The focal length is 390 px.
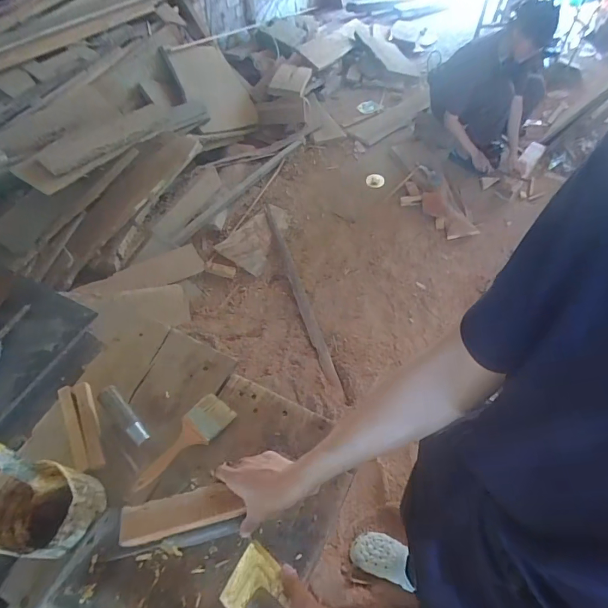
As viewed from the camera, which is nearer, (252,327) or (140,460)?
(140,460)

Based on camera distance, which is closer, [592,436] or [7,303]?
[592,436]

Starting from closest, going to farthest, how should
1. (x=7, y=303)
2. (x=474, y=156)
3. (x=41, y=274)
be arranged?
(x=7, y=303)
(x=41, y=274)
(x=474, y=156)

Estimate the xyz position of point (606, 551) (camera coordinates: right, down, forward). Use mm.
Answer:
(193, 158, 248)

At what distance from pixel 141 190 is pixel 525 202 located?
206.2 cm

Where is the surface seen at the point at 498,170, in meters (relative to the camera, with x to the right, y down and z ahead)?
(1.183, -0.812, 2.361)

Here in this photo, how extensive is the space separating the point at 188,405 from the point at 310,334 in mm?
1066

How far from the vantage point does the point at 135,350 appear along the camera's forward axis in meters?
0.781

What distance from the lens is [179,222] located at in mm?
1903

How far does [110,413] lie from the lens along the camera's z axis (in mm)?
674

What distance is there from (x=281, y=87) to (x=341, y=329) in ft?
5.590

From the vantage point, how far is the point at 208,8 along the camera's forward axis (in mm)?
2293

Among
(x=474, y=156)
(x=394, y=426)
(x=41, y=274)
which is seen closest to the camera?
(x=394, y=426)

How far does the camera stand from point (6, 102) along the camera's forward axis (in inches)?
63.55

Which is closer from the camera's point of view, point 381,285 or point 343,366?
point 343,366

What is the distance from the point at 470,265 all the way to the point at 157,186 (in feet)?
5.075

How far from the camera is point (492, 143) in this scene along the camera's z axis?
2.415 m

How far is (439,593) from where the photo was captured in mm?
455

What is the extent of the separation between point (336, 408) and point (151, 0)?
2.233 meters

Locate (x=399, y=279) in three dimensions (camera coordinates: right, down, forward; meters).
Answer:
(0.478, -0.122, 1.950)

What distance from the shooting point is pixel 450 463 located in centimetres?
43.7

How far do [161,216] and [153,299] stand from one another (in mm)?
449

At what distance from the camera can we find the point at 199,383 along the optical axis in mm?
743
